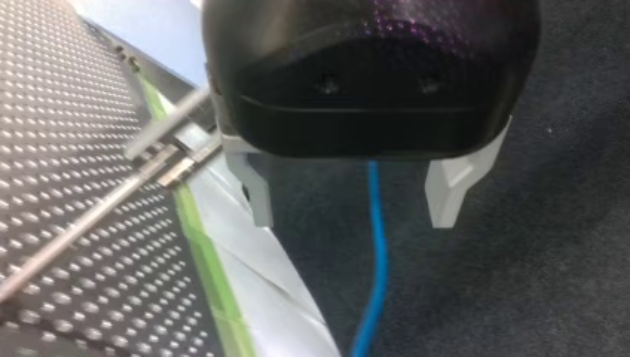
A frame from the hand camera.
Operator: Work out how far point (143, 34) is from the camera's viewpoint. Round it.
Robot: 83 cm.
Operator: Quick one: depth of point (317, 338)? Round it.
Robot: 64 cm.
Operator: Given 64 cm, is point (21, 194) nearer the camera than that? True or false?
Robot: True.
Operator: Find the depth of point (222, 262). Round it.
Robot: 51 cm.
Operator: Which of point (28, 269) or point (257, 188) is the shorter distance from the camera?
Robot: Point (257, 188).
Operator: Let me know the depth of point (63, 283). Round it.
Robot: 27 cm.
Operator: Quick check: how far is point (317, 338) from point (28, 269)? Round it.
Robot: 47 cm.
Operator: How much distance lies between point (257, 188) and point (222, 262), point to point? Round it.
Robot: 37 cm.
